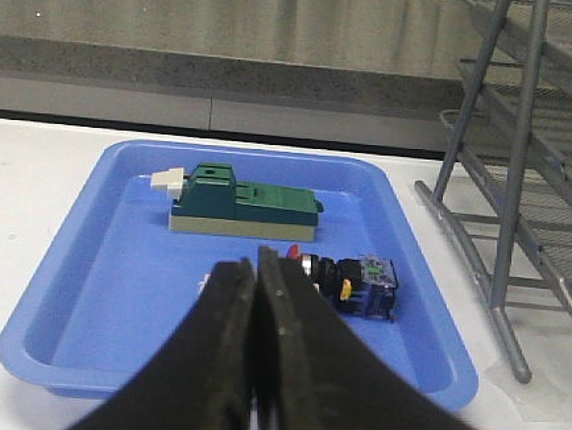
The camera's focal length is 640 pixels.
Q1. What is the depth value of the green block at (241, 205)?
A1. I'd estimate 52.0 centimeters.

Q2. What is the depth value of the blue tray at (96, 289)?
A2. I'd estimate 44.5 centimeters.

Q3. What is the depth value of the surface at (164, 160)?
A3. I'd estimate 60.9 centimeters.

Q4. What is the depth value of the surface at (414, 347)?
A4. I'd estimate 42.7 centimeters.

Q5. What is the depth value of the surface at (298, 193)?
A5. I'd estimate 55.1 centimeters.

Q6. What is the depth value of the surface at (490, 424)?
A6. I'd estimate 39.2 centimeters.

